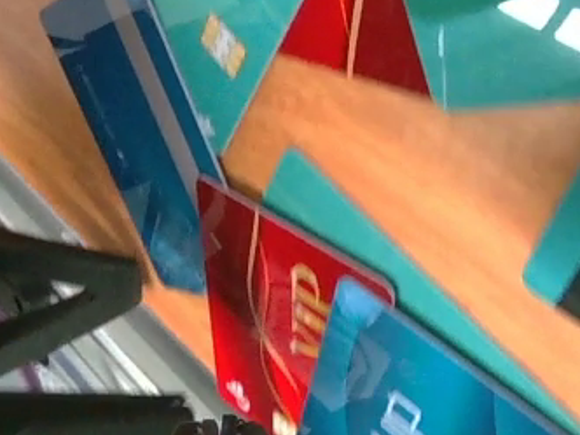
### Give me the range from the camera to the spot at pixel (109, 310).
20.8 cm

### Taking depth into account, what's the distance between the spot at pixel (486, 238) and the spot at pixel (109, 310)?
13.2 cm

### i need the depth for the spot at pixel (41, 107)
20.5 cm

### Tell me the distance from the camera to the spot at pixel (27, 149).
23.1 cm

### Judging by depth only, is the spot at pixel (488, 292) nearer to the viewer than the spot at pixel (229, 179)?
Yes

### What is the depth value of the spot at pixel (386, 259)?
13.0 cm

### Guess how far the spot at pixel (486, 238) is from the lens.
11.1 cm

